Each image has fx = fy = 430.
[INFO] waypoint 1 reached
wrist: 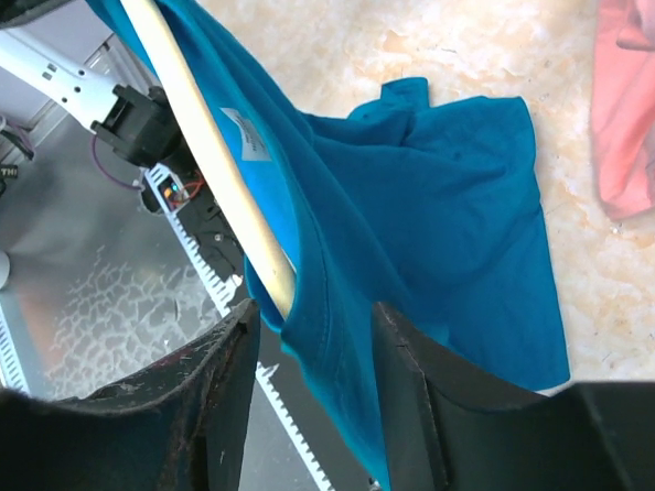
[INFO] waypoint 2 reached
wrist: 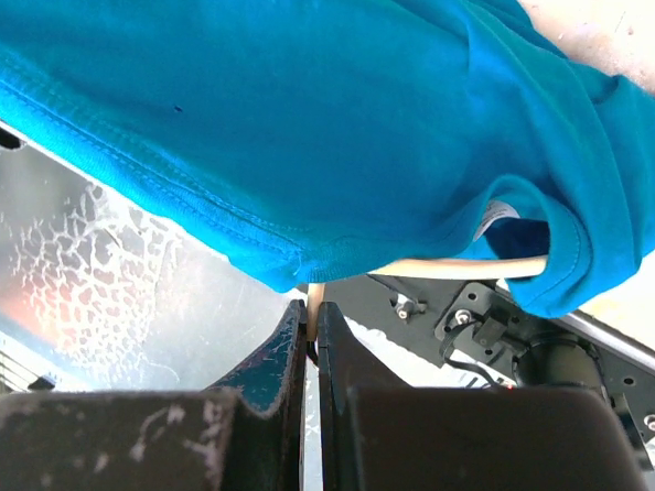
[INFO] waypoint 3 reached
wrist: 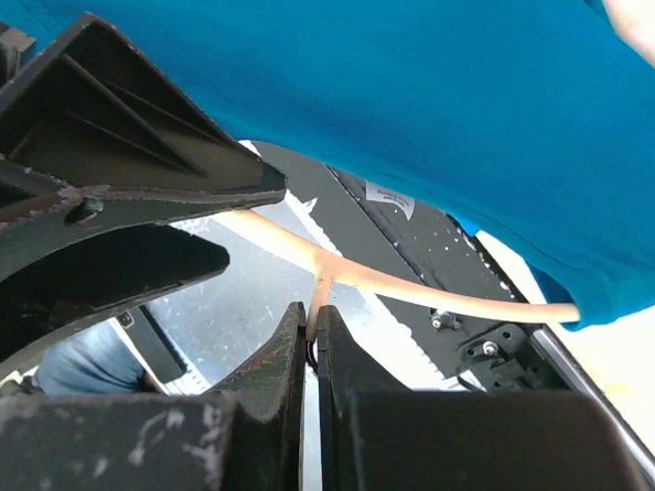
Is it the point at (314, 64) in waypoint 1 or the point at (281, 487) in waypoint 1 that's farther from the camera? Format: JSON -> {"answer": "point at (314, 64) in waypoint 1"}
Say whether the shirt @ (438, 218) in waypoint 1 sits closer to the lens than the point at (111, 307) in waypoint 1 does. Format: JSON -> {"answer": true}
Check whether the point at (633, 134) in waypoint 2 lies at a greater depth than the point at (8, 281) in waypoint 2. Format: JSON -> {"answer": false}
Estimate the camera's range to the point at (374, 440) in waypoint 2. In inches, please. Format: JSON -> {"answer_in": 1.3}
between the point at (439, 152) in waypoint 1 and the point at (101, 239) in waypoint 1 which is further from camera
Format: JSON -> {"answer": "point at (101, 239) in waypoint 1"}
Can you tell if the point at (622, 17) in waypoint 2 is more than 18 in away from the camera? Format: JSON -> {"answer": false}
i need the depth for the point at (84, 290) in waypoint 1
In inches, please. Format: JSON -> {"answer_in": 25.2}
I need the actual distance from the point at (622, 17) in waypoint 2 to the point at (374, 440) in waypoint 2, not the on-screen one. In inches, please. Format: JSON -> {"answer_in": 13.0}
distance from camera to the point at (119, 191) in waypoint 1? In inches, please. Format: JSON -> {"answer_in": 25.7}
